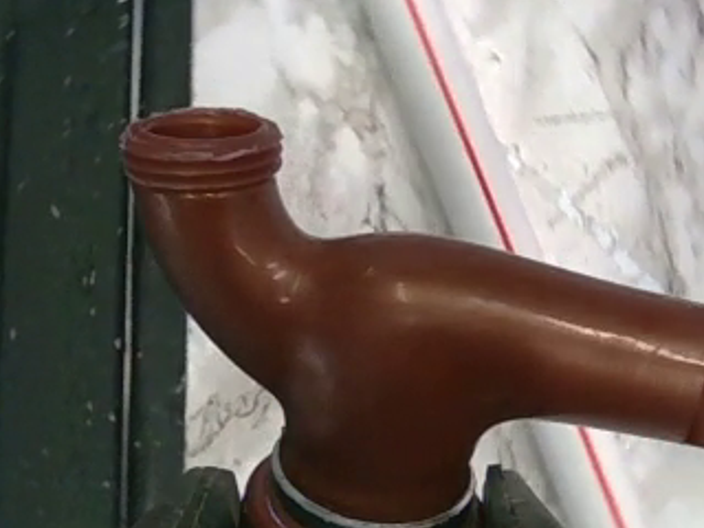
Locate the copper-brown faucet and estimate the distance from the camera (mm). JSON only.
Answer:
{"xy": [493, 350], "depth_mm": 114}

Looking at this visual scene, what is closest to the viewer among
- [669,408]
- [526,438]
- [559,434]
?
[669,408]

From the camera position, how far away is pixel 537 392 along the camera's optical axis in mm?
115

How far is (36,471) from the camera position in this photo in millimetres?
315

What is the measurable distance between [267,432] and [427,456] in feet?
0.678

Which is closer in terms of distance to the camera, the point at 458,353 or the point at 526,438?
the point at 458,353

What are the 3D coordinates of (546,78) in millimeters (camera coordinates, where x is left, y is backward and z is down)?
(-70, -350, -66)

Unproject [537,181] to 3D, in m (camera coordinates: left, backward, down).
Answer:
(-0.066, -0.341, -0.029)

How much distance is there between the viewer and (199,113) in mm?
122

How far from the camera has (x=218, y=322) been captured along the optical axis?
122 millimetres

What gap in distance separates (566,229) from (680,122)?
2.34 inches

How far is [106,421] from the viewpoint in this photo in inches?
12.61

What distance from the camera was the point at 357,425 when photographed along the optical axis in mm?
118

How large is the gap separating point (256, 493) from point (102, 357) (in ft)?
0.684

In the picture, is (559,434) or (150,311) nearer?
(559,434)

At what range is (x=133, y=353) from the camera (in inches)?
12.84

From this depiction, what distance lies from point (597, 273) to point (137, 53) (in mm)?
180

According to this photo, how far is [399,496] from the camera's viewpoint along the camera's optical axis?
0.392 ft
